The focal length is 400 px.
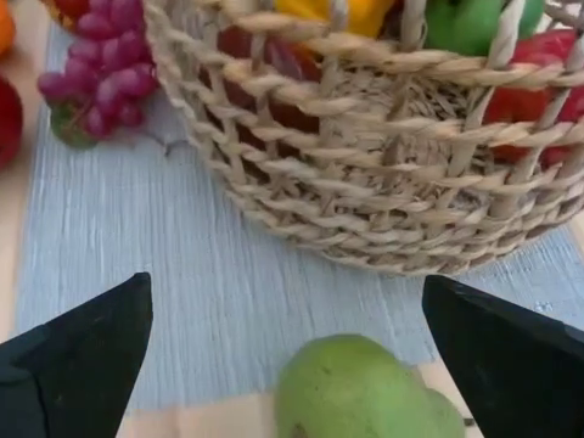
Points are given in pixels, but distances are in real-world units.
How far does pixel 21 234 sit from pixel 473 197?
257mm

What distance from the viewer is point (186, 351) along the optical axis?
219mm

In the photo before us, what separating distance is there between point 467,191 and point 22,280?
9.72 inches

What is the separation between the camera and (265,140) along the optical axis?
17.2 cm

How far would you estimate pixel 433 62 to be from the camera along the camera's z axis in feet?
0.43

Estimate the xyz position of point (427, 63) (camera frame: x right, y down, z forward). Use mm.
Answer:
(43, -50, 131)

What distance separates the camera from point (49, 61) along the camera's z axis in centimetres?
29.7

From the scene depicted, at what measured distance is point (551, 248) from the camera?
0.28 meters

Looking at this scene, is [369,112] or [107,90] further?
[107,90]

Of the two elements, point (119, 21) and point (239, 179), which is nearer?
point (239, 179)

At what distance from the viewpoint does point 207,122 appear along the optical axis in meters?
0.20

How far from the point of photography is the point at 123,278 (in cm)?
23.2

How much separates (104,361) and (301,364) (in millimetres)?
113

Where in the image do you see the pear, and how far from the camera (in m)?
[359,389], 0.155 m

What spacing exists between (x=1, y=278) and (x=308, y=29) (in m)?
0.22

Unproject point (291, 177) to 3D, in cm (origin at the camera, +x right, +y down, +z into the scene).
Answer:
(-0.1, -1.9, 18.1)

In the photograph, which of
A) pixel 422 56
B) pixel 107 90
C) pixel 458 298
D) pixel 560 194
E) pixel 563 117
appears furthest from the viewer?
pixel 107 90

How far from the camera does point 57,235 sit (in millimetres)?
238
